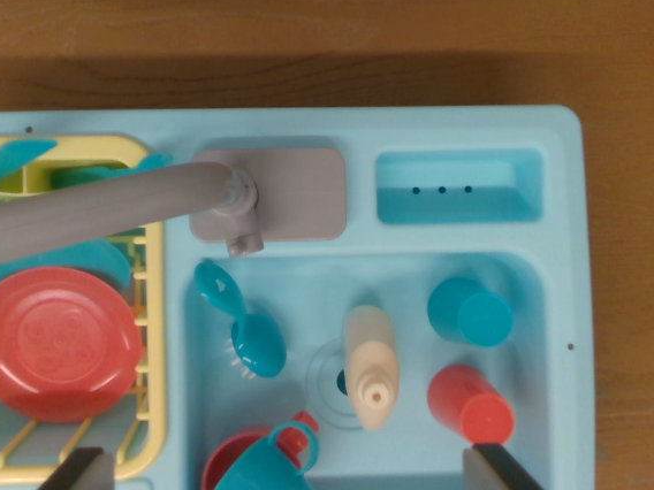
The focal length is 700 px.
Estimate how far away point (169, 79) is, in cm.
48.3
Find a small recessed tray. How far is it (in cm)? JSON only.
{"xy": [457, 189], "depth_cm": 43.0}
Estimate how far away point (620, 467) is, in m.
0.494
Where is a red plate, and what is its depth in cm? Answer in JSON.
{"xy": [54, 343], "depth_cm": 42.4}
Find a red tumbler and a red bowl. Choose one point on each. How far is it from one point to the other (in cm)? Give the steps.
Red tumbler: at (472, 404), depth: about 39.3 cm
Red bowl: at (225, 460), depth: about 39.8 cm
Difference across the image: about 14.2 cm
Depth difference = 39.8 - 39.3 = 0.5 cm
Distance = sqrt(difference across the image^2 + depth difference^2) = sqrt(14.2^2 + 0.5^2) = 14.2 cm
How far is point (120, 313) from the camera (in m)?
0.414
